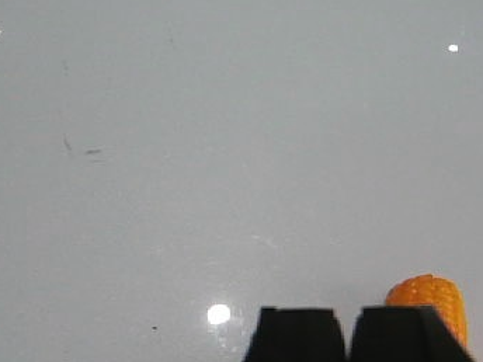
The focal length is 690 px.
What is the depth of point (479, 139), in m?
0.502
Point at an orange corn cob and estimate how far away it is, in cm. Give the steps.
Position in the image: (423, 291)
Endpoints: (401, 283), (465, 318)
Apparent size = sqrt((465 - 401)**2 + (318 - 283)**2) = 73 px
Real size ~ 3.8 cm
Distance from the camera = focal length * real size / apparent size = 690 * 3.8 / 73 = 35.9 cm
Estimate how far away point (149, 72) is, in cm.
55.6
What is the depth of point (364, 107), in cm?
52.6
